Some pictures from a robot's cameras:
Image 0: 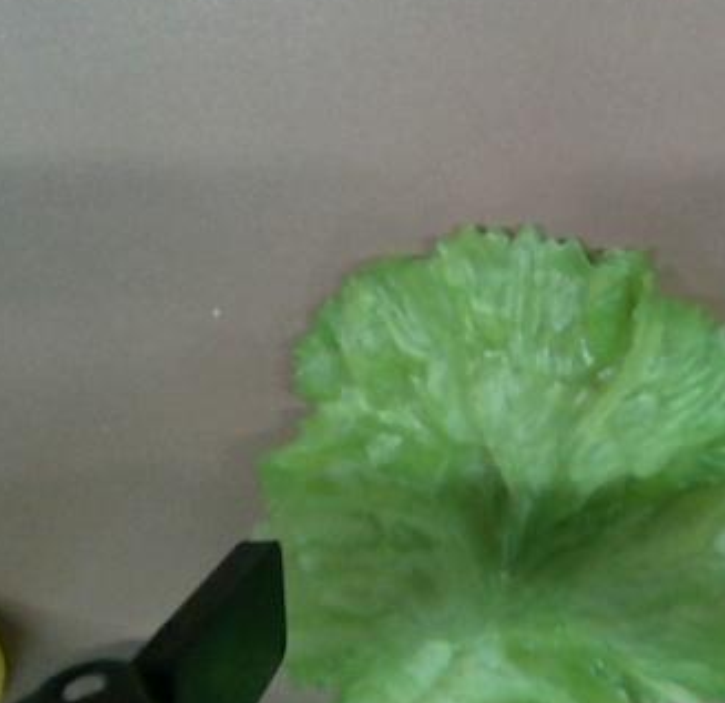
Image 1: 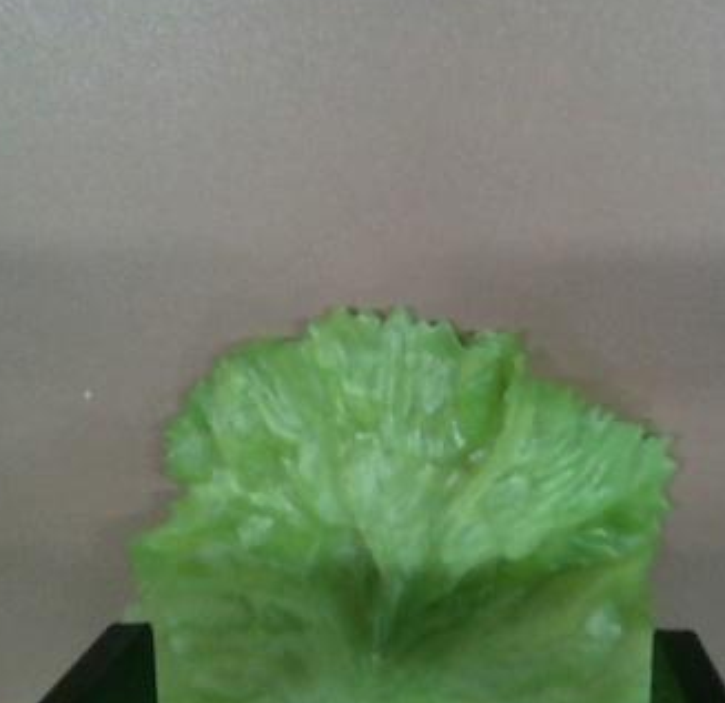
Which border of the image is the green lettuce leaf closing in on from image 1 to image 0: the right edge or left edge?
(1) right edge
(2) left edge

1

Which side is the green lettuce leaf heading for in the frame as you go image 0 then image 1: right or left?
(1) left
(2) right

1

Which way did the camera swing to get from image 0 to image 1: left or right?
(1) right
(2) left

1

